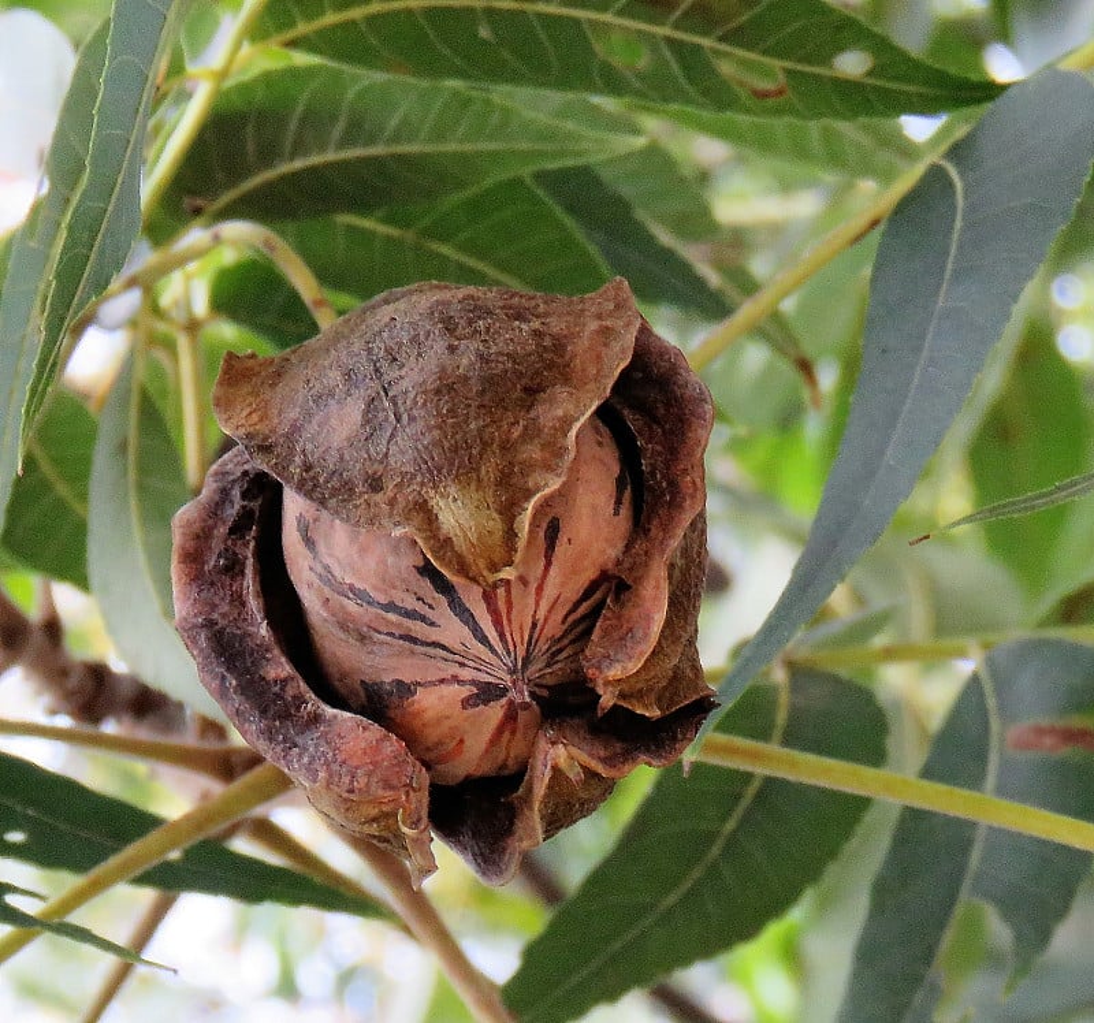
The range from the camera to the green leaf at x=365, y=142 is 16.8 cm.
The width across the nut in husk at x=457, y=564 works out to 3.5 cm.
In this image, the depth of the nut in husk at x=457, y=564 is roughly 12.2 cm.
